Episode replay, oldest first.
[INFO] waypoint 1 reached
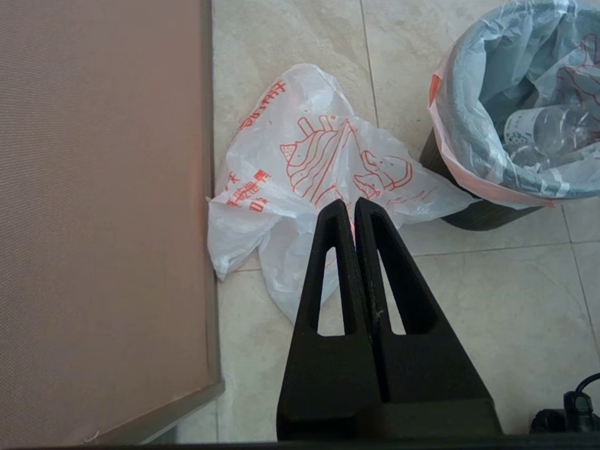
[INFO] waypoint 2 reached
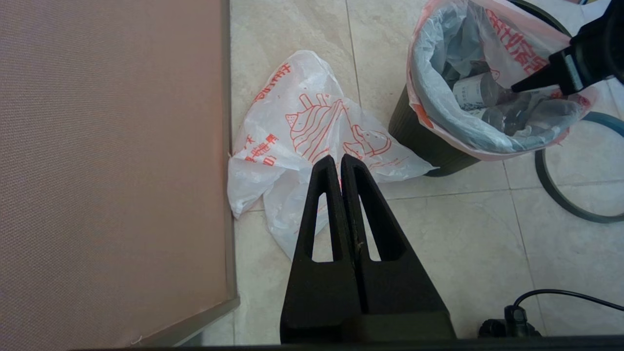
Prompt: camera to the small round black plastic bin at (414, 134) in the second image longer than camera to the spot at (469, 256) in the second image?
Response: No

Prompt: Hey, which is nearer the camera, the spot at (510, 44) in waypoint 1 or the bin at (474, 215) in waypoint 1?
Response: spot at (510, 44) in waypoint 1

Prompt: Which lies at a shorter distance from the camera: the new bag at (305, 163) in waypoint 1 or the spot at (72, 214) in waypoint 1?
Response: spot at (72, 214) in waypoint 1

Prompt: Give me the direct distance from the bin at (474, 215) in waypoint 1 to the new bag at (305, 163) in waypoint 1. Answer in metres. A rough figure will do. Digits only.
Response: 0.28

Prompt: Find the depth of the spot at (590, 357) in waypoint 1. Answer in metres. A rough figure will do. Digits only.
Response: 0.64

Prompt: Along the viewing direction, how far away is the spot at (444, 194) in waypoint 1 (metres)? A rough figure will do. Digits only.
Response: 0.60

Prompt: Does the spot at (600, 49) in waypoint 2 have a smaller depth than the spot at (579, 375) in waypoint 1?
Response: Yes

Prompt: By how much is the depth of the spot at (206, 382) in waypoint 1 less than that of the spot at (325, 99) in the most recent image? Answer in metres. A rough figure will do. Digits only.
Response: 0.10

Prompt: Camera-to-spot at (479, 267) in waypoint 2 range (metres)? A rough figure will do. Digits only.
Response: 0.66

